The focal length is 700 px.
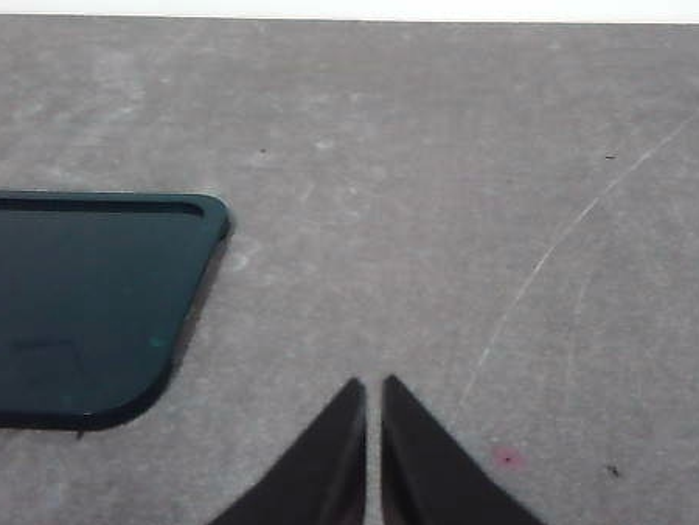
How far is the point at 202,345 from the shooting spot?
0.306m

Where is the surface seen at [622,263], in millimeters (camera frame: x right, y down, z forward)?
(138, 0, 351)

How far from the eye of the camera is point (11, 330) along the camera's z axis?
1.020 ft

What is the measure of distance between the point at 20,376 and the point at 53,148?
0.221 m

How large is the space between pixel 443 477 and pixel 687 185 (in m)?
0.385

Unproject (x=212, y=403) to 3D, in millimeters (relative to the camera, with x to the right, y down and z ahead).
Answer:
(-54, 55, 279)

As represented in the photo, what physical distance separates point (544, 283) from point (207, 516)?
18.9 cm

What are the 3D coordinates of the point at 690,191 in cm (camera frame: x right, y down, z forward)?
(20.2, -4.2, 40.9)

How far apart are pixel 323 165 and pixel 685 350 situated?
0.236 meters

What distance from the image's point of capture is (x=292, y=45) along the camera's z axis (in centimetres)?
62.7

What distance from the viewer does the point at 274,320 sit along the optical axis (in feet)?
1.048

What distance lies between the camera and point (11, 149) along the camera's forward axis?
18.10 inches

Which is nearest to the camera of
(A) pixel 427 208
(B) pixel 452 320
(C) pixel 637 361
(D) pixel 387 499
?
(D) pixel 387 499

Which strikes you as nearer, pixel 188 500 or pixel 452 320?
pixel 188 500

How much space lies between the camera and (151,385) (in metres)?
0.278

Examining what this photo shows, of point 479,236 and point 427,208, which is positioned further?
point 427,208

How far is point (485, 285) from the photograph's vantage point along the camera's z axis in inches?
13.31

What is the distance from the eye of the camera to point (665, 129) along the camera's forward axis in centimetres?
47.7

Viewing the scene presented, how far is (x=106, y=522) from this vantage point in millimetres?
237

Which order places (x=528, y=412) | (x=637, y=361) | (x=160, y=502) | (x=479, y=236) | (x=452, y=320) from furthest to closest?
1. (x=479, y=236)
2. (x=452, y=320)
3. (x=637, y=361)
4. (x=528, y=412)
5. (x=160, y=502)

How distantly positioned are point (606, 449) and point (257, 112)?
346 millimetres

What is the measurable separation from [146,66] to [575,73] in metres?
0.355

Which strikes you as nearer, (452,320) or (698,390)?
(698,390)
